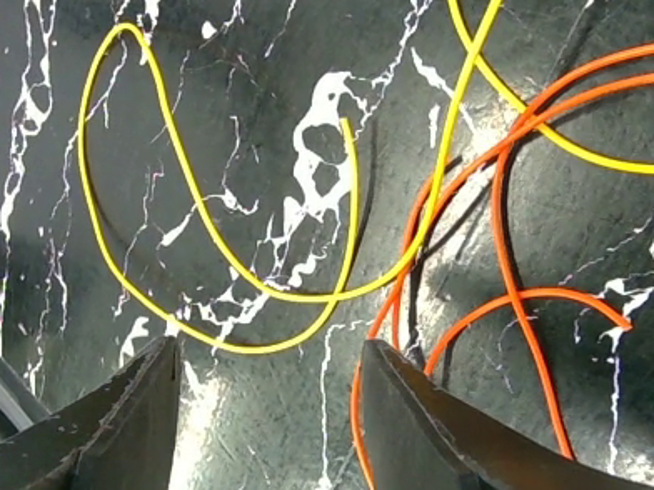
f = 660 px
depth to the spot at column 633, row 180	15 centimeters
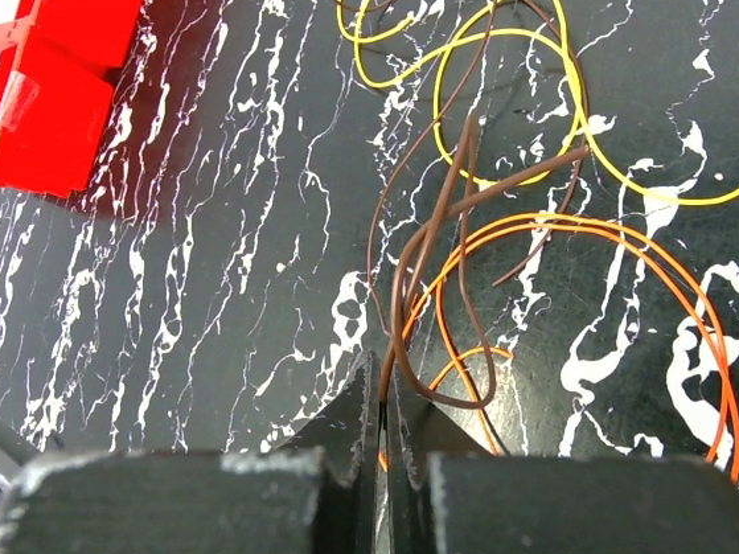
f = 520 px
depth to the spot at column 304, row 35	36 centimeters
